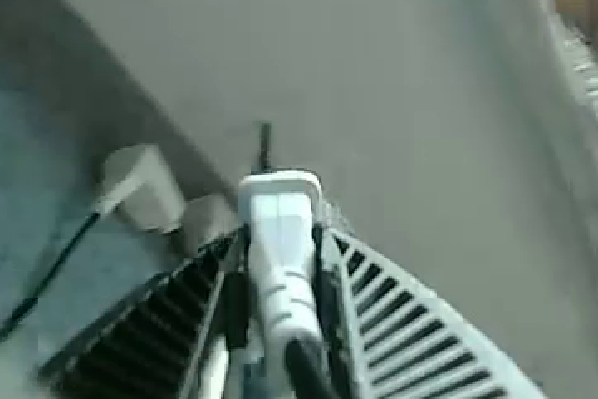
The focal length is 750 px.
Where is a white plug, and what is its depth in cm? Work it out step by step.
Position in the image: (140, 187)
Edge pixels: (136, 225), (154, 145)
Size in pixels = sqrt((154 - 136)**2 + (225 - 145)**2) = 82 px
Actual size ~ 4.8 cm
Distance = focal length * actual size / size in pixels = 750 * 4.8 / 82 = 43.9 cm
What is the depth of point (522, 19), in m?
0.430
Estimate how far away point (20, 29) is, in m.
0.427
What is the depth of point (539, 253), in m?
0.612
